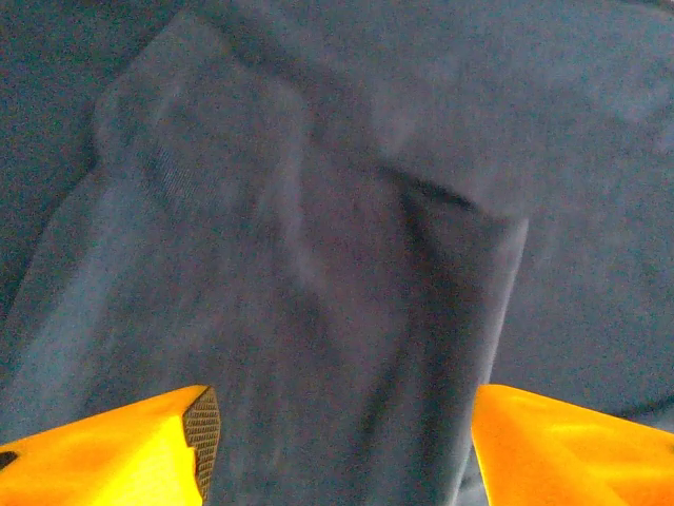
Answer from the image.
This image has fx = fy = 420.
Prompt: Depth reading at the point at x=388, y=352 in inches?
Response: That's 6.6in.

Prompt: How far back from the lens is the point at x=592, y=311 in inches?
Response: The point at x=592, y=311 sits about 8.2in away.

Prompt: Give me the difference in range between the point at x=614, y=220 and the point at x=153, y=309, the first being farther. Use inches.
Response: Depth difference is 2.9in.

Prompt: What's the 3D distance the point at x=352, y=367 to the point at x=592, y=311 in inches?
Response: Looks like 5.2in.

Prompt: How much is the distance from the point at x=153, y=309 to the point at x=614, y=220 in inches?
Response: Straight line: 8.7in.

